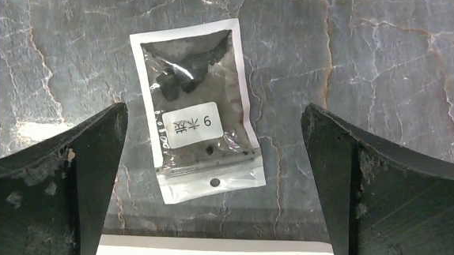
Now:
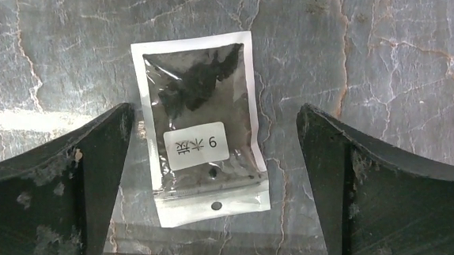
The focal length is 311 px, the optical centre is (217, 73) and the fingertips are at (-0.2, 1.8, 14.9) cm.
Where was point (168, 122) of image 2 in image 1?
[166, 104]
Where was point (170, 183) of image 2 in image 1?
[170, 161]
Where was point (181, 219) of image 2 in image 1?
[182, 196]
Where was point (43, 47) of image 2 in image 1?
[52, 41]
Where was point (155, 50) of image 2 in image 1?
[151, 39]
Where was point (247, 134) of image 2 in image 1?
[239, 113]
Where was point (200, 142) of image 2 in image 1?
[196, 121]
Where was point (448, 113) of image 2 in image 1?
[432, 88]
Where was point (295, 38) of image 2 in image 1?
[280, 23]
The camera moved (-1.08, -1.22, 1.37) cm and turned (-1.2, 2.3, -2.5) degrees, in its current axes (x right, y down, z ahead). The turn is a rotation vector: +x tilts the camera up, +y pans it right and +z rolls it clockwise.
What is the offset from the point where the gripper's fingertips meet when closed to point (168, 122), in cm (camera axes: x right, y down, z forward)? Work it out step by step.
Same point in image 1: (166, 104)
Lens distortion: small
With the camera's turn undone = (166, 104) rotated by (1.2, -2.3, 2.5) degrees = (152, 95)
Parallax in y = 95 - 122 = -27 px
Pixels from centre = 95 - 73 = 22 px
Depth = (focal length · move down - pixels from centre · move ahead) / parallax = (311 · (-1.22) - 22 · 1.37) / (-27) = (-379.42 - 30.14) / (-27) = -409.56 / (-27) = 15.2 cm
Right of the camera = (x - centre x) · depth / focal length = (168 - 217) · 15.2 / 311 = -2.4 cm
Down from the camera = (y - centre y) · depth / focal length = (122 - 73) · 15.2 / 311 = 2.4 cm
From the fingertips = (right, down, depth) - fingertips = (-2.4, 2.4, 15.2) - (-0.2, 1.8, 14.9) = (-2.2, 0.6, 0.3) cm
Is that point where the fingertips would close? maybe
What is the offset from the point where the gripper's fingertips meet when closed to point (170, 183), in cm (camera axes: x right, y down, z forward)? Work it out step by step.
Same point in image 1: (170, 161)
Lens distortion: small
With the camera's turn undone = (170, 161) rotated by (1.2, -2.3, 2.5) degrees = (154, 152)
Parallax in y = 152 - 183 = -31 px
Pixels from centre = 152 - 73 = 79 px
Depth = (focal length · move down - pixels from centre · move ahead) / parallax = (311 · (-1.22) - 79 · 1.37) / (-31) = (-379.42 - 108.23) / (-31) = -487.65 / (-31) = 15.7 cm
Right of the camera = (x - centre x) · depth / focal length = (170 - 217) · 15.7 / 311 = -2.4 cm
Down from the camera = (y - centre y) · depth / focal length = (183 - 73) · 15.7 / 311 = 5.6 cm
From the fingertips = (right, down, depth) - fingertips = (-2.4, 5.6, 15.7) - (-0.2, 1.8, 14.9) = (-2.2, 3.8, 0.8) cm
Is that point where the fingertips would close? no
